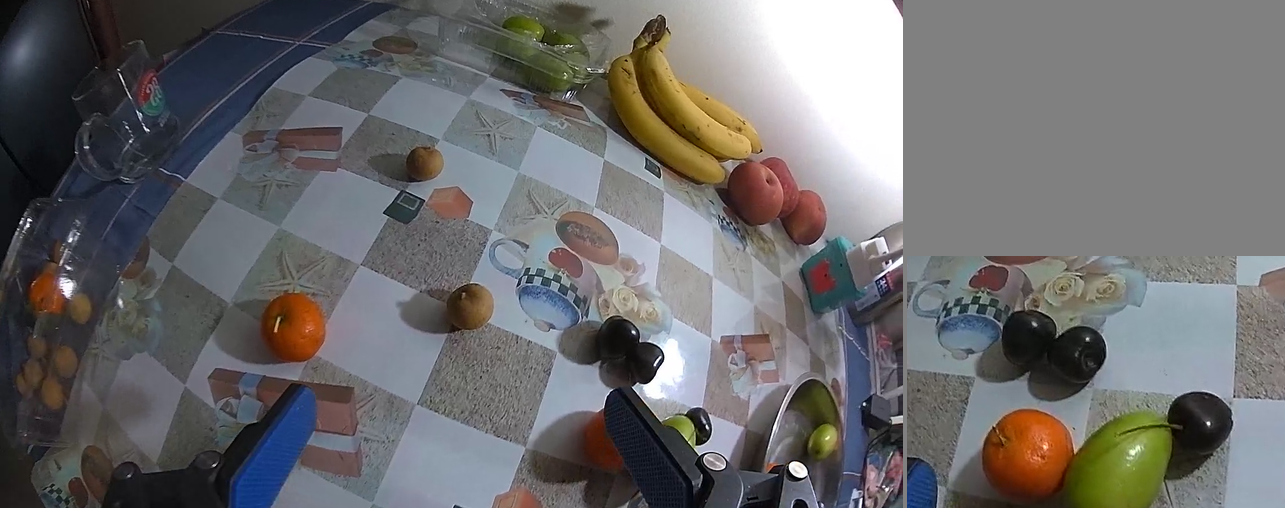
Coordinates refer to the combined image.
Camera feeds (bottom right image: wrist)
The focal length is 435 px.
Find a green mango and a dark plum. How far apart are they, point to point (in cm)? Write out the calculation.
Green mango: at (1119, 471), depth ~ 15.6 cm
Dark plum: at (1201, 424), depth ~ 17.1 cm
Gap in the image plane ~ 3.6 cm
Depth gap = 17.1 - 15.6 = 1.5 cm
Total distance = sqrt(gap in the image plane**2 + depth gap**2) = sqrt(3.6**2 + 1.5**2) = 3.9 cm
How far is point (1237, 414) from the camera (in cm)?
18.9
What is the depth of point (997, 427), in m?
0.177
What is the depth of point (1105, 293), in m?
0.234
